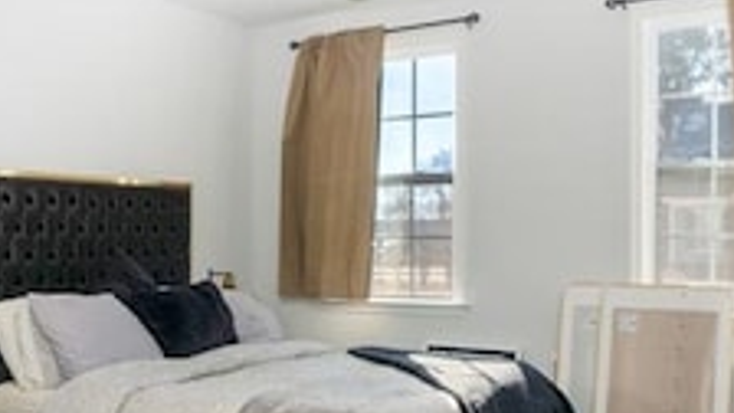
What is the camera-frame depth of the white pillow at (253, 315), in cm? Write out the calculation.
Edges: (238, 289), (256, 342)
Physical size across the line of sight ≈ 29.0 cm
Size in pixels = √((256 − 238)² + (342 − 289)²) = 56 px
Focal length ≈ 950 px
Depth = focal length × physical size / size in pixels = 950 × 29.0 / 56 = 492.0 cm
